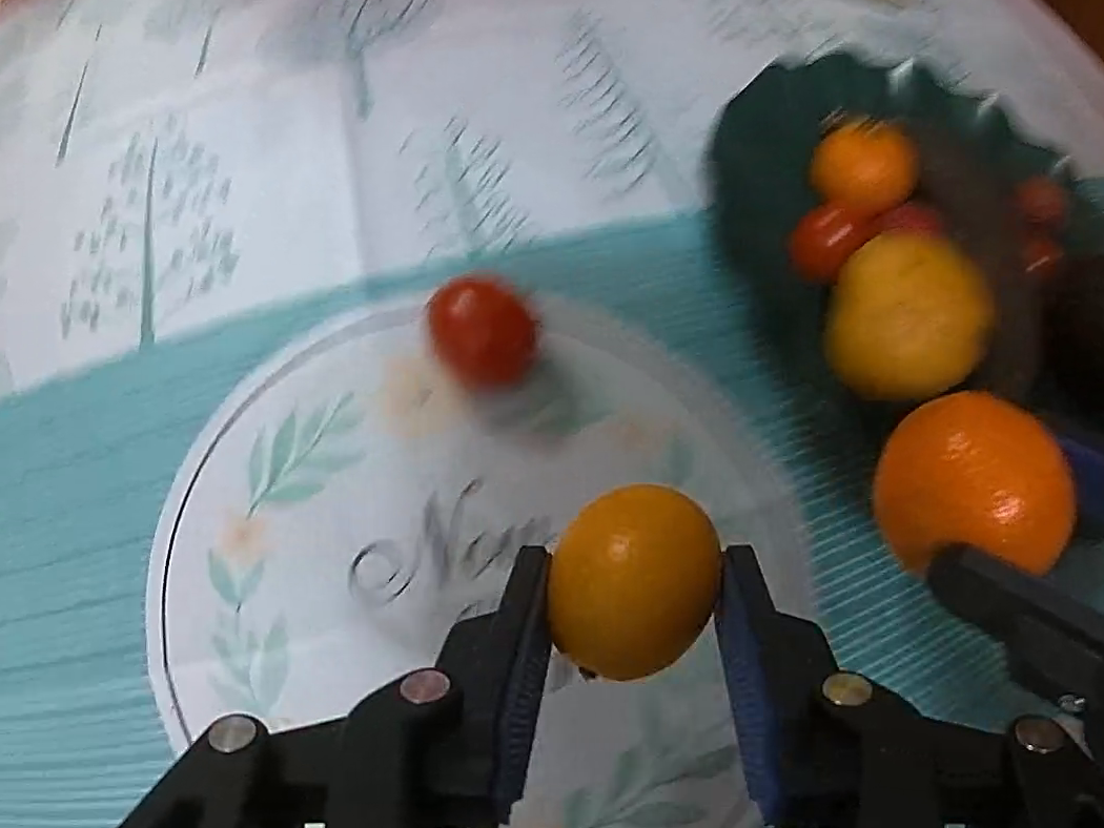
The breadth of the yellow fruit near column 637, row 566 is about 2.9 cm.
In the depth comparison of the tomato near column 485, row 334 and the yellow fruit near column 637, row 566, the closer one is the yellow fruit.
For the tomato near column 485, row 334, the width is 3.1 cm.
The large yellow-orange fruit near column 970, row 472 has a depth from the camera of 10.9 cm.
